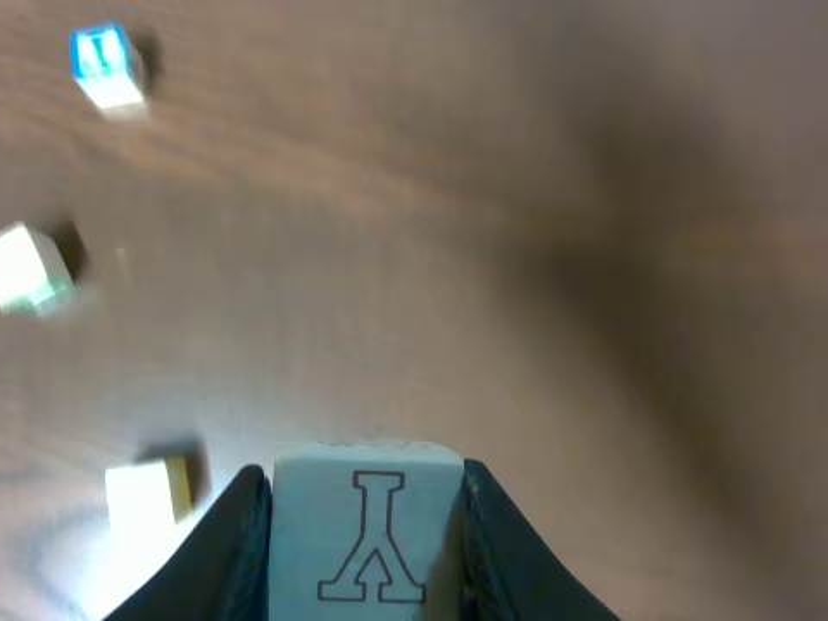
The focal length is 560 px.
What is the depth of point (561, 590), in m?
0.06
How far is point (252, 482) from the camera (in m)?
0.09
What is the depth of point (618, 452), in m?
0.30
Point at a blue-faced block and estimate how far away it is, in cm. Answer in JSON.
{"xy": [107, 71], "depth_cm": 30.5}
